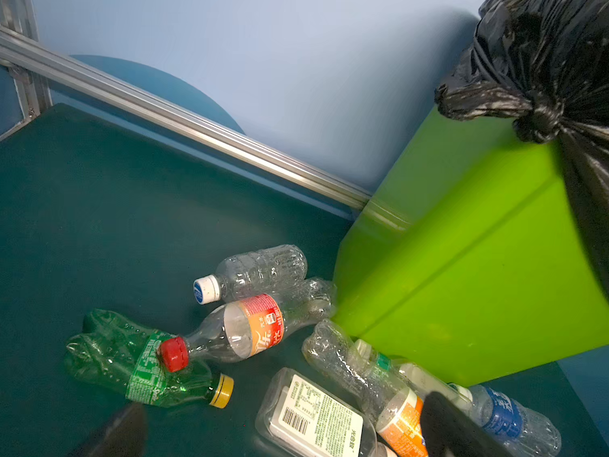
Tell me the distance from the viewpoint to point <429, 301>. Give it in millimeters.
306 millimeters.
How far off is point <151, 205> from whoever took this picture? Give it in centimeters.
38.7 centimeters.
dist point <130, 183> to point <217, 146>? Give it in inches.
5.8 inches.
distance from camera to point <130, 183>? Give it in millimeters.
394 millimeters.
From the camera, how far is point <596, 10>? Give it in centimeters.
18.2 centimeters.
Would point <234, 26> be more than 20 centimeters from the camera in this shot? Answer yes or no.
Yes.
